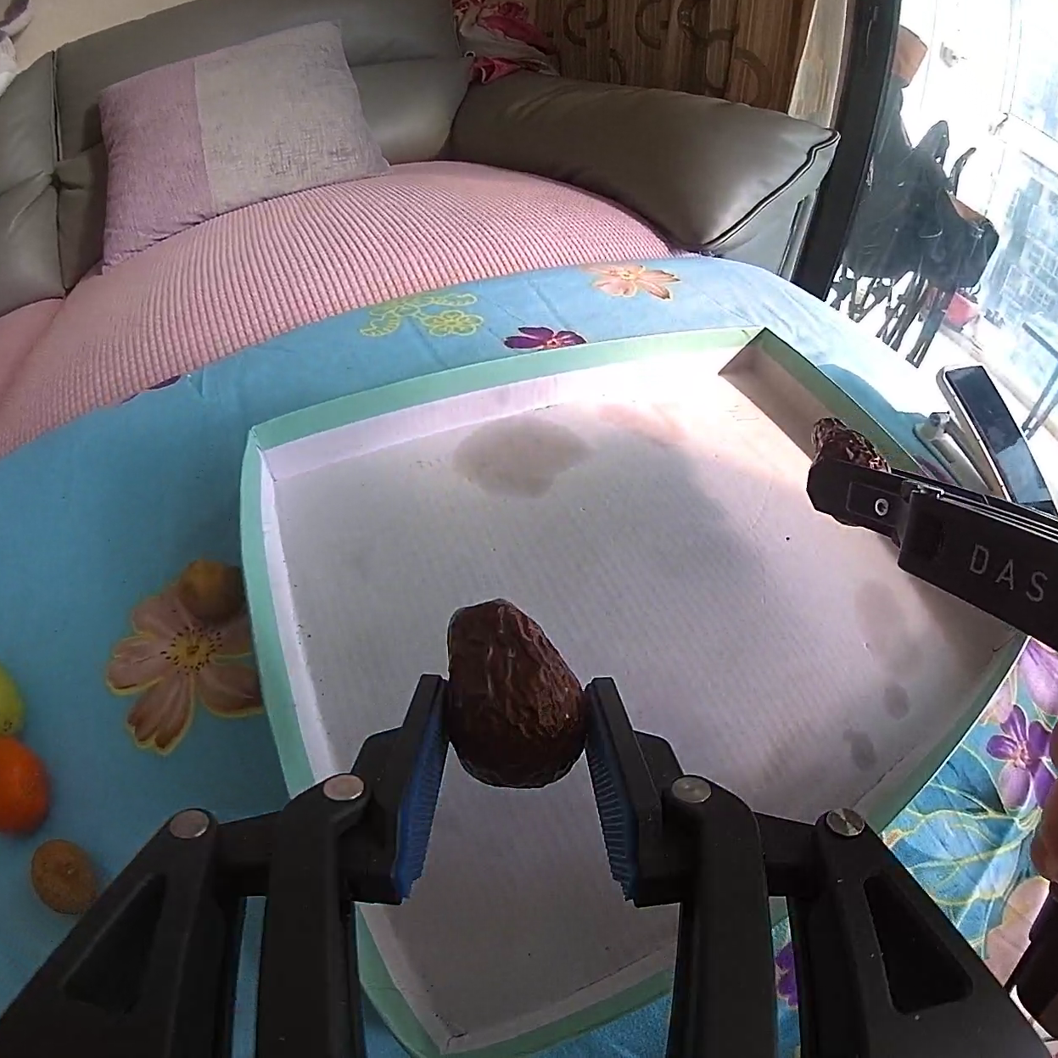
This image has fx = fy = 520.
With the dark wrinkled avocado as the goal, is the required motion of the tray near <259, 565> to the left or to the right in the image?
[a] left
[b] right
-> [b] right
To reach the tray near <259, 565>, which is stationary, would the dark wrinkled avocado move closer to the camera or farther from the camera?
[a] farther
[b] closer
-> [a] farther
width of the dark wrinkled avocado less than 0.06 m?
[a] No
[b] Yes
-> [b] Yes
